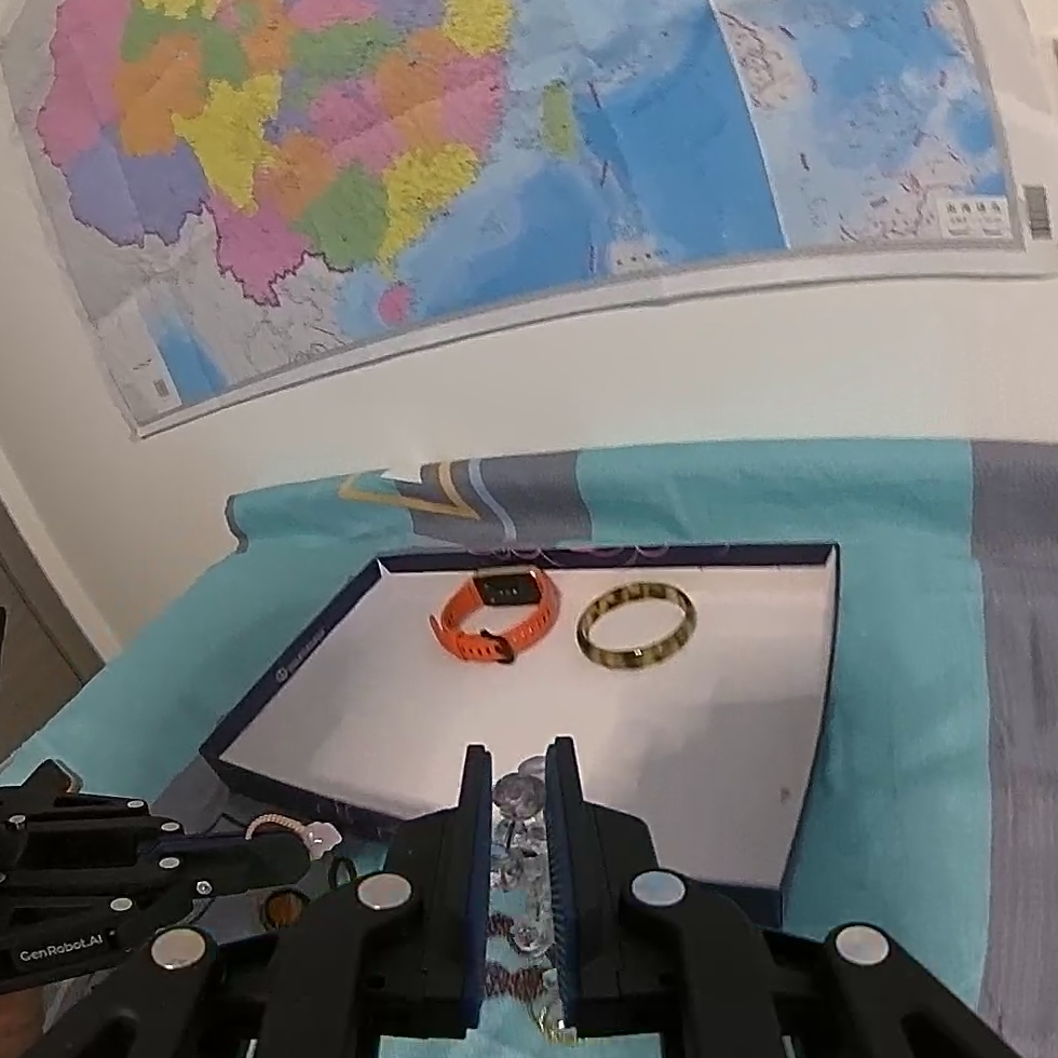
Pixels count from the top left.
Query: Reading the photo right to left like a line of Arabic text, do you come to the map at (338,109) after or before the photo's centre?
Result: after
Query: To check whether a tray fits between them, you run a ruler from the orange watch toward the map. Which way in the picture does it point, right or left?
Result: left
Query: Measuring distance in pixels from the image's bottom edge, which of the map or the orange watch is farther?
Result: the map
